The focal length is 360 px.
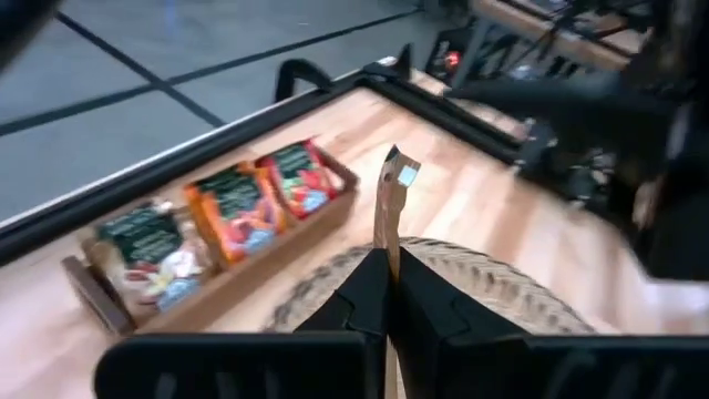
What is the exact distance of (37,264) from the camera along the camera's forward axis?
0.960 ft

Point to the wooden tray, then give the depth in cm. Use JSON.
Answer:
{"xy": [212, 282], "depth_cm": 27.1}

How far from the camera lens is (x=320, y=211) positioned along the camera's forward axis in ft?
1.168

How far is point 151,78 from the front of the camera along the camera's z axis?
1909 mm

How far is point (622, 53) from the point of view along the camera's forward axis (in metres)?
1.540

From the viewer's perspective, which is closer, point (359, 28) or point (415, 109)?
point (415, 109)

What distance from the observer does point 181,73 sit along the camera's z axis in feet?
6.597

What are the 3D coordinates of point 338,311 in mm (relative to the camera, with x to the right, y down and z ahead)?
(-3, 20, 67)

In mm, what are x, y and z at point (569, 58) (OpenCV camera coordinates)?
(925, -630, 1540)

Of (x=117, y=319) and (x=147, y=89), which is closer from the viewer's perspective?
(x=117, y=319)

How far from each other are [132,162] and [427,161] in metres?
1.372

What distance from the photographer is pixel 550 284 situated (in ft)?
1.416

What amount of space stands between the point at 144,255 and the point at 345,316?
0.784 ft

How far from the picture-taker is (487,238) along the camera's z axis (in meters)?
0.463

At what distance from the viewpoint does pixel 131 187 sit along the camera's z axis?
357 millimetres

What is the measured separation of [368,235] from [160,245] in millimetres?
219

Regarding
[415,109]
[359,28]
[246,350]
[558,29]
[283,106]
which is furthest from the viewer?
[359,28]

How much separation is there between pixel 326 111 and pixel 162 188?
0.289 meters
